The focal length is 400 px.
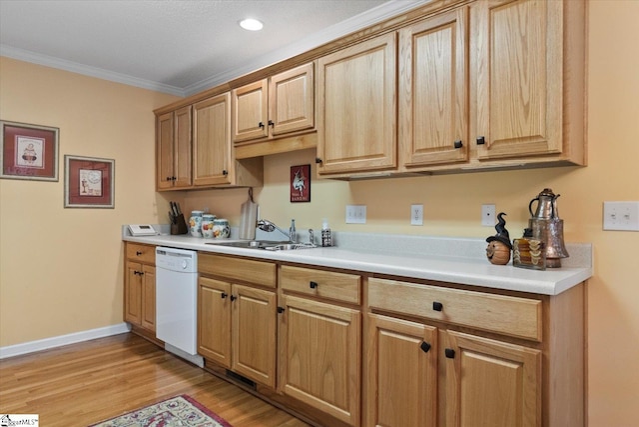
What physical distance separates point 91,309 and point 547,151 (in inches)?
145

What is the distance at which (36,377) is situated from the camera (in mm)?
2688

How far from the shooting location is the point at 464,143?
178 cm

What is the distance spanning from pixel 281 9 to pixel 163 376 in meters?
2.52

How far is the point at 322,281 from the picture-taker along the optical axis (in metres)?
1.94

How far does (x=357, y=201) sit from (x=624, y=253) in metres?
1.40

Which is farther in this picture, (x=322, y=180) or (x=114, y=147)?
(x=114, y=147)

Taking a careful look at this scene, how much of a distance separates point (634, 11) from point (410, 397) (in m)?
1.82

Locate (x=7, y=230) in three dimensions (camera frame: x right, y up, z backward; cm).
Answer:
(-242, -13, -307)

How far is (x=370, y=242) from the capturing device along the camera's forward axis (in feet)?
7.98

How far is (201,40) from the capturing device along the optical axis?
9.46 feet

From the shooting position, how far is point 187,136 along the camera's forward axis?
11.4 feet

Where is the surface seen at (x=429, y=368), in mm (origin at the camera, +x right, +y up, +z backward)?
(435, -610, -1559)

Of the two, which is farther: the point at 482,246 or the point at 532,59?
the point at 482,246

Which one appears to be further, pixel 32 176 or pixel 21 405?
pixel 32 176

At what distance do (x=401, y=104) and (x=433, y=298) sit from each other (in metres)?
0.98

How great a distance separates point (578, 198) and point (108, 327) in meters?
3.75

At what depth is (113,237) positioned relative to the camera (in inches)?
144

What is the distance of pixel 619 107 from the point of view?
5.36 ft

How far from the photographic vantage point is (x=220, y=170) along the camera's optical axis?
3137 millimetres

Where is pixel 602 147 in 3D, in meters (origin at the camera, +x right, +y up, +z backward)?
(1.19, 0.28, -1.67)

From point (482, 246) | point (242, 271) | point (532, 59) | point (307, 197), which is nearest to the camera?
point (532, 59)

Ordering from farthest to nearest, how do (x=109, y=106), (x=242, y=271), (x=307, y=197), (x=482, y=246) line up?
(x=109, y=106)
(x=307, y=197)
(x=242, y=271)
(x=482, y=246)
